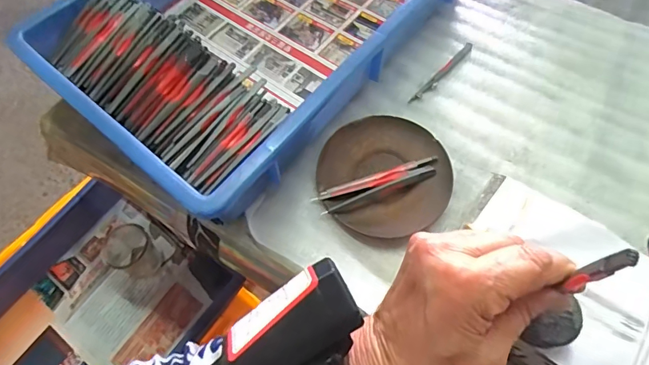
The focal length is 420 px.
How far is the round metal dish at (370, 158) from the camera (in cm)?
37.5
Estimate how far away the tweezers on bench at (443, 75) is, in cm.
44.2
